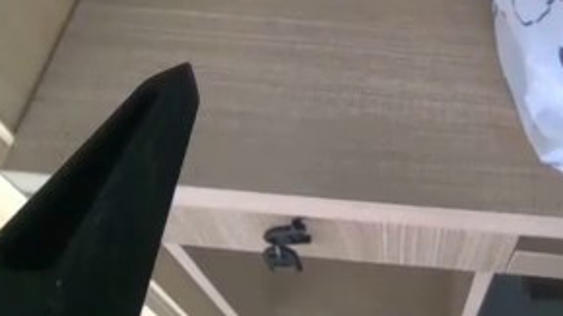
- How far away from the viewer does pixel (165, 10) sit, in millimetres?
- Approx. 458 millimetres
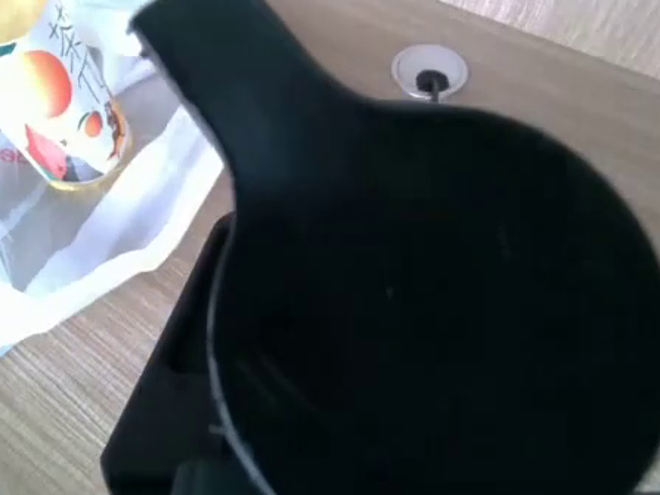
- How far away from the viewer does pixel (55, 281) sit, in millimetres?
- Approx. 289 millimetres
